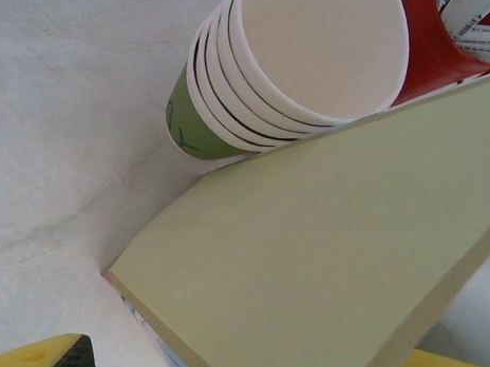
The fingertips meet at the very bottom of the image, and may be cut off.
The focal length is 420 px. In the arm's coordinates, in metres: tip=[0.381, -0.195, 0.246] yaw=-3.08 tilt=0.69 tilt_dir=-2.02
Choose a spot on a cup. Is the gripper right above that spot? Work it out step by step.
Cup: pixel (319, 23)
Where the gripper would land: (209, 355)
Offset right in the picture ≈ 0.089 m
Offset up in the picture ≈ 0.136 m
Picture right, in the arm's axes = (cos(yaw), sin(yaw)) = (cos(-3.08), sin(-3.08)) = (-0.998, -0.062)
Picture up, in the arm's axes = (-sin(yaw), cos(yaw)) = (0.062, -0.998)
Move = offset right × picture right + offset up × picture up = 0.089 × (-0.998, -0.062) + 0.136 × (0.062, -0.998) = (-0.080, -0.141) m
New position = tip + move = (0.381, -0.195) + (-0.080, -0.141) = (0.301, -0.336) m
Distance to move = √((-0.080)² + (-0.141)²) = 0.162 m
Lined up (within 0.02 m)? 0.162 ≥ 0.02, so no
